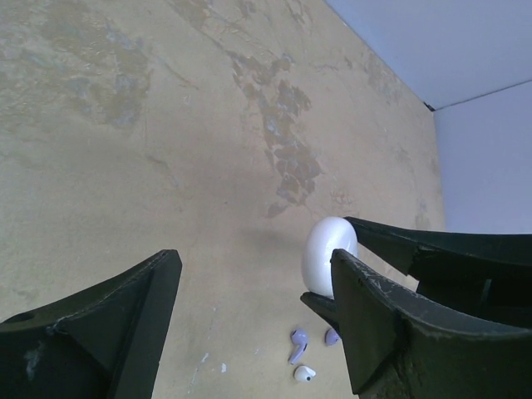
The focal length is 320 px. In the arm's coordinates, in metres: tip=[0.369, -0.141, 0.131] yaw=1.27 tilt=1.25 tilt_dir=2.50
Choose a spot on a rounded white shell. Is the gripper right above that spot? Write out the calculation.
Rounded white shell: at (333, 233)
Going straight down, the gripper lands at: (140, 269)
Error right in the picture ≈ 0.053 m
Error up in the picture ≈ 0.017 m
Picture right, in the arm's axes = (cos(yaw), sin(yaw)) = (cos(1.27), sin(1.27)) = (0.296, 0.955)
Picture up, in the arm's axes = (-sin(yaw), cos(yaw)) = (-0.955, 0.296)
Move = error right · picture right + error up · picture up = 0.053 · (0.296, 0.955) + 0.017 · (-0.955, 0.296) = (-0.001, 0.056) m
Goal = tip + move = (0.369, -0.141) + (-0.001, 0.056) = (0.368, -0.085) m
Distance to move = √((-0.001)² + 0.056²) = 0.056 m
Lined up (within 0.02 m)? 0.056 ≥ 0.02, so no
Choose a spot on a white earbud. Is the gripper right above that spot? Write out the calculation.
White earbud: at (303, 373)
Going straight down, the gripper lands at: (140, 269)
Error right in the picture ≈ 0.175 m
Error up in the picture ≈ -0.093 m
Picture right, in the arm's axes = (cos(yaw), sin(yaw)) = (cos(1.27), sin(1.27)) = (0.296, 0.955)
Picture up, in the arm's axes = (-sin(yaw), cos(yaw)) = (-0.955, 0.296)
Move = error right · picture right + error up · picture up = 0.175 · (0.296, 0.955) + (-0.093) · (-0.955, 0.296) = (0.141, 0.140) m
Goal = tip + move = (0.369, -0.141) + (0.141, 0.140) = (0.510, -0.001) m
Distance to move = √(0.141² + 0.140²) = 0.199 m
Lined up (within 0.02 m)? 0.199 ≥ 0.02, so no
